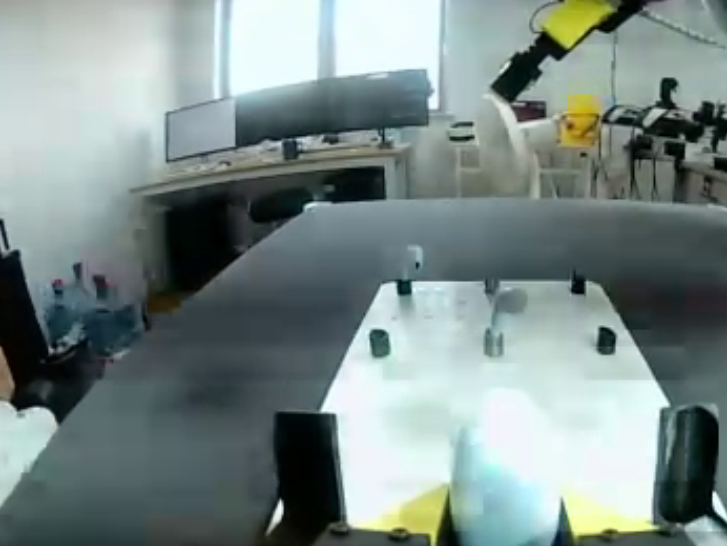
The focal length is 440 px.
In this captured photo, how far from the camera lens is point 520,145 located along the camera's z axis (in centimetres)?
117.7

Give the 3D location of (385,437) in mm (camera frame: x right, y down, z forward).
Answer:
(7, 66, 170)

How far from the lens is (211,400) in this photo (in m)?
0.228

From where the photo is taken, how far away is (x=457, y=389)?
0.634ft

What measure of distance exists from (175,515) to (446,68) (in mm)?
2750

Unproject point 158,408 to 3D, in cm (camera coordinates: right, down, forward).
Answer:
(-12.2, 7.0, 22.7)

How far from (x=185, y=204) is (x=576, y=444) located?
302.1 cm

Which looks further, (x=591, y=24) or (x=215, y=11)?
(x=215, y=11)

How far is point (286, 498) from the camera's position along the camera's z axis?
0.403ft

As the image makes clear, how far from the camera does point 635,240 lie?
398 mm

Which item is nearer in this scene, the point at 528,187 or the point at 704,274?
the point at 704,274

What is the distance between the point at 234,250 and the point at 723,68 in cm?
345.0

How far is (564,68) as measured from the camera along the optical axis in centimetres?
227.2

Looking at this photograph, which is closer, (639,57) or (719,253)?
(719,253)

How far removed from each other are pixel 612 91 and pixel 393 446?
9.089 ft

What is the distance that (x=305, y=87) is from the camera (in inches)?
93.58

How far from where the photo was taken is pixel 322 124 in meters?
2.413

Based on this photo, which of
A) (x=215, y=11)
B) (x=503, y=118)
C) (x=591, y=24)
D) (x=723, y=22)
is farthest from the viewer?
(x=215, y=11)

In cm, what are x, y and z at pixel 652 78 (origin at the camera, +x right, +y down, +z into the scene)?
(163.9, -127.1, 209.7)

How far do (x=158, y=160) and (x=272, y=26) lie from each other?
3.743 feet

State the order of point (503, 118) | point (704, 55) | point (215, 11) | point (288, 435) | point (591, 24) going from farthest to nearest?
point (215, 11)
point (704, 55)
point (503, 118)
point (591, 24)
point (288, 435)

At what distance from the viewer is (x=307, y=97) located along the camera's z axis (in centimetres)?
239.1

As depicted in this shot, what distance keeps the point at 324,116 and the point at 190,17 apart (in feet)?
4.798
